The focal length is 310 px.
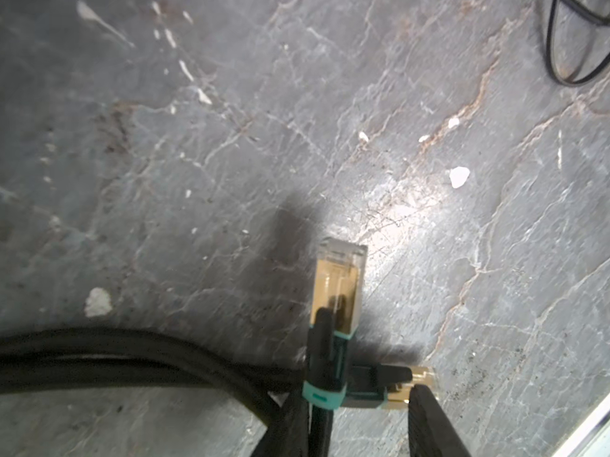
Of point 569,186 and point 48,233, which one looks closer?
point 48,233

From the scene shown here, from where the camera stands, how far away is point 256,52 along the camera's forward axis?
8.5 cm

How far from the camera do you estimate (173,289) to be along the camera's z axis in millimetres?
95

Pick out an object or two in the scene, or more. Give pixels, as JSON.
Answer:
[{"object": "gold plug", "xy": [338, 281]}]

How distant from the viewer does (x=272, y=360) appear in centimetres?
10.4

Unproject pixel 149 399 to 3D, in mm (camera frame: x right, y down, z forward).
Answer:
(-44, 47, 101)

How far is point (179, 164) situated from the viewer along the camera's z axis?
8.8 centimetres

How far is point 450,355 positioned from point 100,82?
0.446 feet

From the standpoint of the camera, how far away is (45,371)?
8.7cm

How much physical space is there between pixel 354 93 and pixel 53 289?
3.63 inches

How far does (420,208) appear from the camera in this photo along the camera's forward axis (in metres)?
0.101

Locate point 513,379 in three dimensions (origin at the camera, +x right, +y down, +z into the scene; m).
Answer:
(0.094, 0.064, 0.125)

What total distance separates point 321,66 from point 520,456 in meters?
0.187

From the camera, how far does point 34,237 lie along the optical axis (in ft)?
0.287

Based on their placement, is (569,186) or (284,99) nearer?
(284,99)

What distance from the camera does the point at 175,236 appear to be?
9.2cm

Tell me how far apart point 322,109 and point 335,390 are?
72 millimetres
